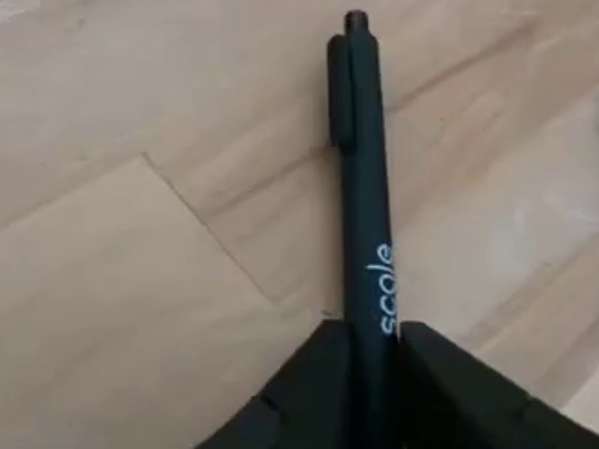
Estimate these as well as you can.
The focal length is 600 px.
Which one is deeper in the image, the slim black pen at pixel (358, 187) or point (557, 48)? Point (557, 48) is farther.
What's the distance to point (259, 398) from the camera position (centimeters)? The depth is 7.3 centimeters.
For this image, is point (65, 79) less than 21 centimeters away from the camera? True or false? true
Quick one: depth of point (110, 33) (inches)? I'd estimate 4.6 inches.
